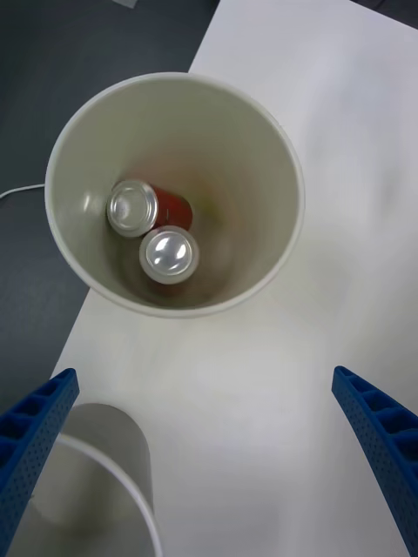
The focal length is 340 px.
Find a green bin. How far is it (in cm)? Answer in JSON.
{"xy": [278, 166], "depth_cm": 31.4}
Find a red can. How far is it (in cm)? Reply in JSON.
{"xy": [140, 208], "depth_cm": 37.3}
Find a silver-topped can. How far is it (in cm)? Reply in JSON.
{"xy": [170, 252], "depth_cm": 36.0}
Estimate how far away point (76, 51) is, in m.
1.367
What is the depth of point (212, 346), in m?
0.492
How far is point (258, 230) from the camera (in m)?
0.382
